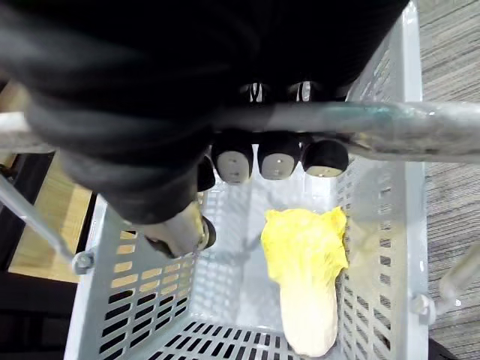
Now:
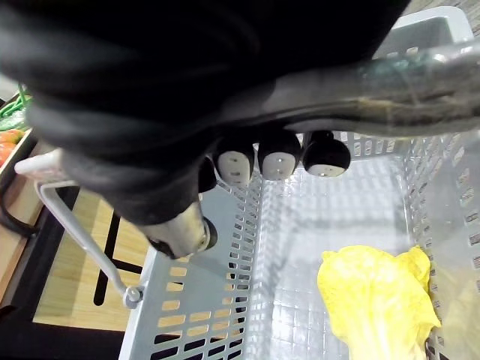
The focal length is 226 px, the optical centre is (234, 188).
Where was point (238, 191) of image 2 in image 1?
hidden
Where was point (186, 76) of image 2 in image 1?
on the gripper
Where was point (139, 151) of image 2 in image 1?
on the gripper
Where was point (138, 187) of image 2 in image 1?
on the gripper
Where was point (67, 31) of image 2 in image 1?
on the gripper
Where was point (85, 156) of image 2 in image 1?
on the gripper
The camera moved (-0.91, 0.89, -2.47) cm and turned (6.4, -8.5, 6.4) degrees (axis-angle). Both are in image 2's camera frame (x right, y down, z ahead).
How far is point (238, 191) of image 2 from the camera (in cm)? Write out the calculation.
In image 1: hidden, so can't triangulate
Depth: about 33.3 cm
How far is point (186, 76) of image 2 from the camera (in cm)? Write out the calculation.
In image 1: it moves with the camera, so can't triangulate
Depth: about 5.5 cm
